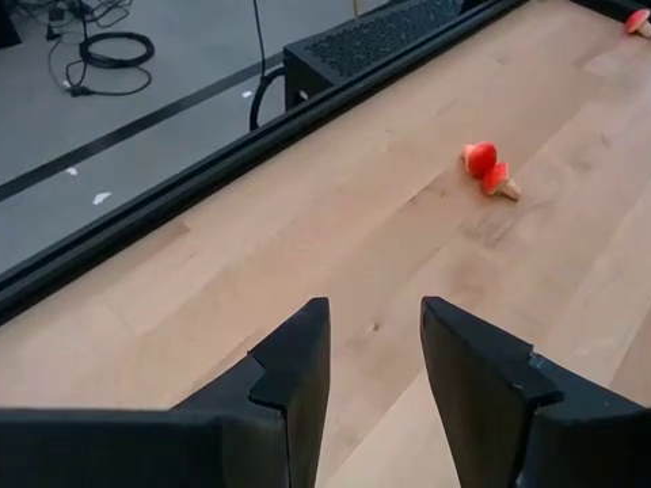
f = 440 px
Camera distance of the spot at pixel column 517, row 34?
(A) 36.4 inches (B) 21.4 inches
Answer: B
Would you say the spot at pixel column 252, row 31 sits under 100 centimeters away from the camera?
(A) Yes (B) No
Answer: B
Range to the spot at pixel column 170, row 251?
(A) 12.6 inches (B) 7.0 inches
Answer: A
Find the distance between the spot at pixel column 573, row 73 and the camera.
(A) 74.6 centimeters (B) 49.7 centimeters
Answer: B
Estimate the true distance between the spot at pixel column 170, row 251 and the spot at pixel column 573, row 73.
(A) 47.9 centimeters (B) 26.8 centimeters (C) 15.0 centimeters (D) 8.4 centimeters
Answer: A
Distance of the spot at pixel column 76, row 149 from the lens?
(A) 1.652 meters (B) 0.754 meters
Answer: A
